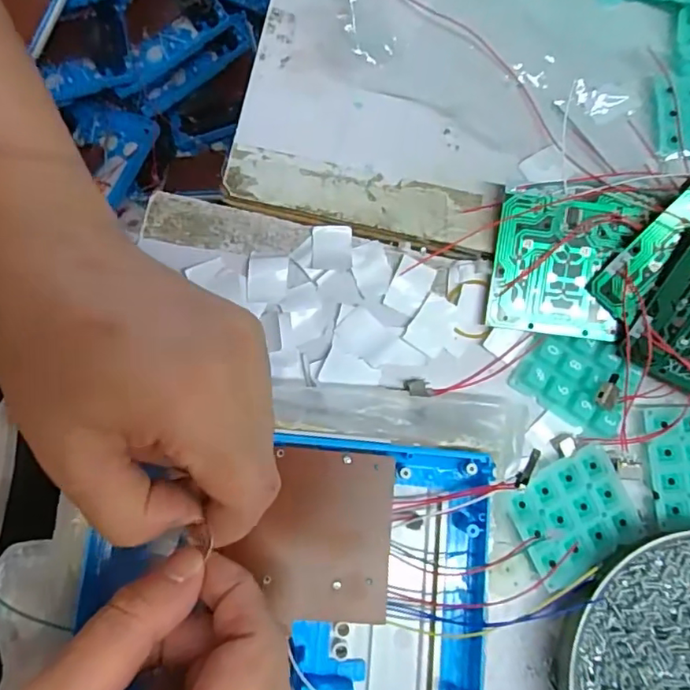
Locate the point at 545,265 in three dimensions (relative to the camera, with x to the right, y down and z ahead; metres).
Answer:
(0.101, -0.040, 0.279)

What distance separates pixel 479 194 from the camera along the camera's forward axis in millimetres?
293

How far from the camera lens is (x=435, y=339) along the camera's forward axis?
288mm

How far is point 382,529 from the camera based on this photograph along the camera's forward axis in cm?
23.2

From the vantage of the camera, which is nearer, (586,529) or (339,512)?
(339,512)

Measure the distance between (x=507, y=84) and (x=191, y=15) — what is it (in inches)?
20.39

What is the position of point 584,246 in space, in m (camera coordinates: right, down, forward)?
(0.120, -0.049, 0.278)

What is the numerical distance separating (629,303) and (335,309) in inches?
5.78

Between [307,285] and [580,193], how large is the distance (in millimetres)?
144

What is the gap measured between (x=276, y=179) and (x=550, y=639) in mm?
265

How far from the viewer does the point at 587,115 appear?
11.79 inches

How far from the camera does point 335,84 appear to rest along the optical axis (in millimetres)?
299

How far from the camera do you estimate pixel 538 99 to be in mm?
304

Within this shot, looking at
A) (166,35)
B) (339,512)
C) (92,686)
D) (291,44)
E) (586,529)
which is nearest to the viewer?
(92,686)

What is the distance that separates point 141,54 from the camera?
2.236 feet

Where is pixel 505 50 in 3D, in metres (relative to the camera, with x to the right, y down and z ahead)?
(0.090, -0.164, 0.310)

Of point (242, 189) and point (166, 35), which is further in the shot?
point (166, 35)

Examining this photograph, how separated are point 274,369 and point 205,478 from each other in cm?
11.1

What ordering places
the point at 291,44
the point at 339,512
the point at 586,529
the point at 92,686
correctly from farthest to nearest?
the point at 291,44 → the point at 586,529 → the point at 339,512 → the point at 92,686

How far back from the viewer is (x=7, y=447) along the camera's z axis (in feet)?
1.014

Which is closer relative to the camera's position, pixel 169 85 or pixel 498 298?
pixel 498 298

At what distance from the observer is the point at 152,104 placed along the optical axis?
0.698 m

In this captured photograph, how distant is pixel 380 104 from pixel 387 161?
0.113ft
